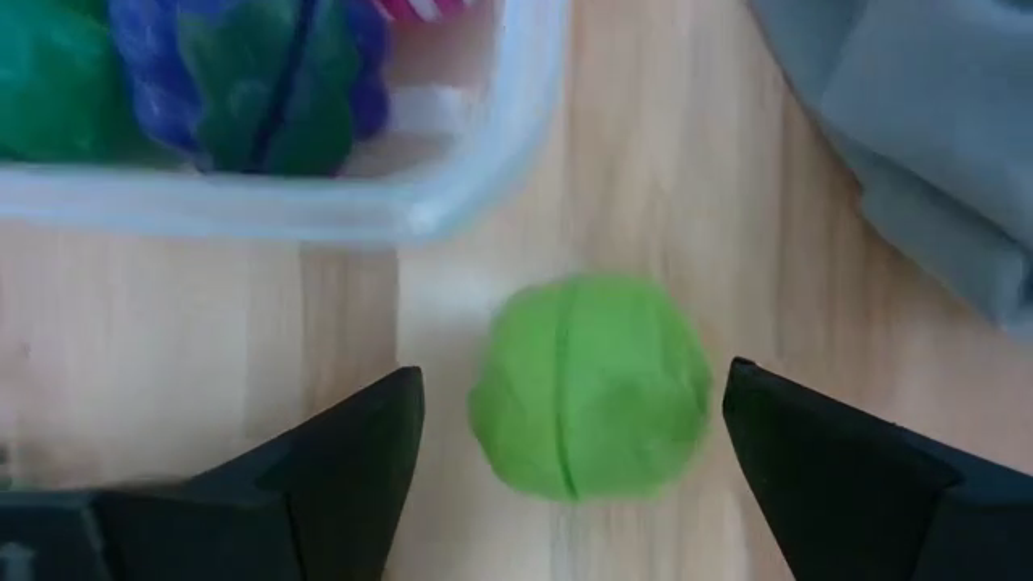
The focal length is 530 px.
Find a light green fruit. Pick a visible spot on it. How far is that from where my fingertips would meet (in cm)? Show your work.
Where the fingertips would meet: pixel (570, 387), depth ≈ 11.0 cm
Light green fruit: pixel (593, 384), depth ≈ 9.8 cm
Ahead = object depth - fingertip depth = 9.8 - 11.0 = -1.2 cm
Right of the fingertips ≈ 0.3 cm
Down from the fingertips ≈ -0.2 cm
Distance = √(ahead² + right² + down²) = √((-1.2)² + 0.3² + (-0.2)²) = 1.3 cm
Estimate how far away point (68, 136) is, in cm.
9.9
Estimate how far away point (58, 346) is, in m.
0.152
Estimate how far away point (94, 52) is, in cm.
9.7
